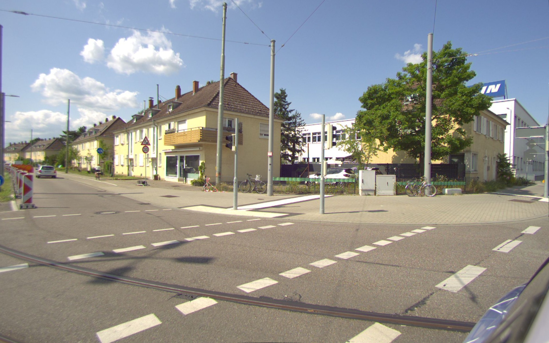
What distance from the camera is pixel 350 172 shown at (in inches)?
798

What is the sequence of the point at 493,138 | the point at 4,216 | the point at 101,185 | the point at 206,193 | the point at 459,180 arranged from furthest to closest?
the point at 493,138 → the point at 101,185 → the point at 459,180 → the point at 206,193 → the point at 4,216

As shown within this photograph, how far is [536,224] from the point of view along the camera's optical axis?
8509 millimetres

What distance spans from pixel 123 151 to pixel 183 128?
17967 millimetres

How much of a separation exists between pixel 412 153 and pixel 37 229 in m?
20.3

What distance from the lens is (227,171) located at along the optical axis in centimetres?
2509

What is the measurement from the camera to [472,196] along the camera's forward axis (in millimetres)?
15315

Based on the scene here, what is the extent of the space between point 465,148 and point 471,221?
575 inches

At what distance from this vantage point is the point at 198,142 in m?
23.0

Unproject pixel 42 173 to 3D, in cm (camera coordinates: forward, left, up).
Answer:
(3127, 2520, -61)

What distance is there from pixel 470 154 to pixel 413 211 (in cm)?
1396

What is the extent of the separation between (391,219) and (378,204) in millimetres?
3481

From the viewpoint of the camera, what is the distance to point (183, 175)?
25.6 meters

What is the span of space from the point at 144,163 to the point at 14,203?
914 inches

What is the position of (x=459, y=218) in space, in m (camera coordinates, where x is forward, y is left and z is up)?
(9.41, -6.25, -1.60)

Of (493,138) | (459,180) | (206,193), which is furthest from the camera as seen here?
(493,138)

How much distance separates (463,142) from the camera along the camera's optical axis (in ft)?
59.8

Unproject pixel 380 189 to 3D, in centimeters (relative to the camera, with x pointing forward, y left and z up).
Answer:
(1599, -618, -115)

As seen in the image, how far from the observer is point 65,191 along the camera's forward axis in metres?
17.6

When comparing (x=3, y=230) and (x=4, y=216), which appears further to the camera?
(x=4, y=216)

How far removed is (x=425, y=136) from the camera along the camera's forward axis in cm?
1789

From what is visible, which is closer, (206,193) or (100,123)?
(206,193)

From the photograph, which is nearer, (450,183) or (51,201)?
(51,201)
